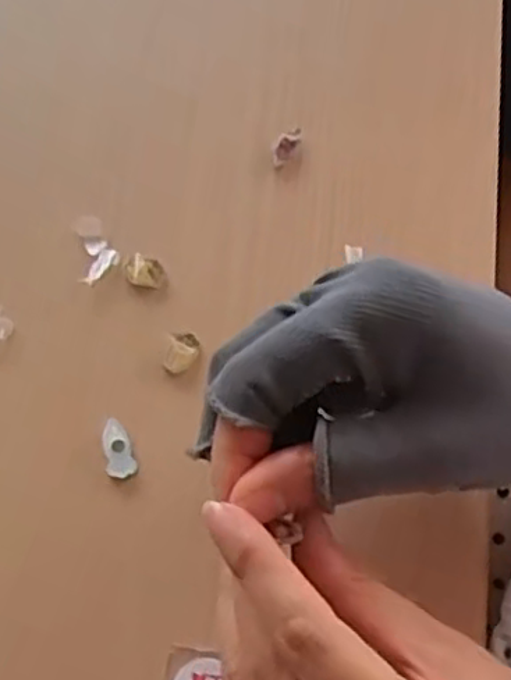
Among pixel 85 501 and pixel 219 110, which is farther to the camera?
pixel 219 110

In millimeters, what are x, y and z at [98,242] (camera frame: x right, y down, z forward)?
(-61, -37, 352)

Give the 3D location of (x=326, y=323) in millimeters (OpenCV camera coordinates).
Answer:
(19, -4, 235)

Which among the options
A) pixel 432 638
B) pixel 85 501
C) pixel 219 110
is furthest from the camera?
pixel 219 110

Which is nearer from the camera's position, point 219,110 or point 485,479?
point 485,479

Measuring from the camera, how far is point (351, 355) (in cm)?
23.2

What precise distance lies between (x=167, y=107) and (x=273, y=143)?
0.160ft

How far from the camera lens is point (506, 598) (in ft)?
1.54

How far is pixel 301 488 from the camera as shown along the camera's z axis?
0.764ft

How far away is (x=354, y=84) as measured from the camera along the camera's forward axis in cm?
38.4

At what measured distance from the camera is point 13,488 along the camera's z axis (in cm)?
30.9

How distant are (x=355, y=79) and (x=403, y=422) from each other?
19.8 cm

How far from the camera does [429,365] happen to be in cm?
23.9

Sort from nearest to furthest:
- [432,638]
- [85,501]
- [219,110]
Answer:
1. [432,638]
2. [85,501]
3. [219,110]

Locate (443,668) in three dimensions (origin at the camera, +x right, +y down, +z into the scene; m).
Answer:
(0.050, 0.088, 0.222)

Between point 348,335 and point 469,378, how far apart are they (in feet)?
0.12

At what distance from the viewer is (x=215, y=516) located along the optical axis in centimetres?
22.5

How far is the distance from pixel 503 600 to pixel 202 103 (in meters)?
0.31

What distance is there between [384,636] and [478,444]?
2.29 inches

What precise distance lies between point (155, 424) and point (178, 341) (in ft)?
0.11

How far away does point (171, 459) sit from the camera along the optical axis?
0.32 metres

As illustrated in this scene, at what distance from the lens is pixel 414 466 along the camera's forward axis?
9.19 inches

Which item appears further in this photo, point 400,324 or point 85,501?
point 85,501
